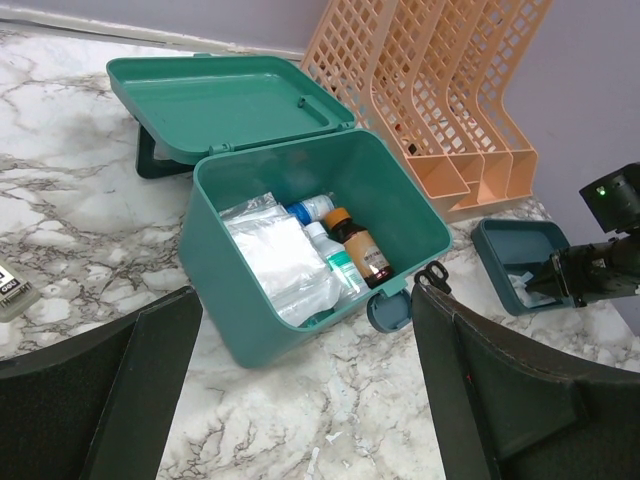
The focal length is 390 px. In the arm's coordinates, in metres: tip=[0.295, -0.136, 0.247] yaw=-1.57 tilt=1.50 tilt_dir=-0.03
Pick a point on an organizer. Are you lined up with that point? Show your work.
Organizer: pixel (258, 129)
Spot straight below the gripper: (194, 416)
Error right in the picture ≈ 0.001 m
Error up in the picture ≈ 0.258 m
Picture right, in the arm's axes = (cos(yaw), sin(yaw)) = (cos(-1.57), sin(-1.57)) = (0.001, -1.000)
Picture up, in the arm's axes = (-sin(yaw), cos(yaw)) = (1.000, 0.001)
Move = error right × picture right + error up × picture up = 0.001 × (0.001, -1.000) + 0.258 × (1.000, 0.001) = (0.258, -0.001) m
New position = tip + move = (0.295, -0.136) + (0.258, -0.001) = (0.553, -0.137) m
Distance to move = √(0.258² + (-0.001)²) = 0.258 m
Lined up (within 0.02 m)? 0.258 ≥ 0.02, so no
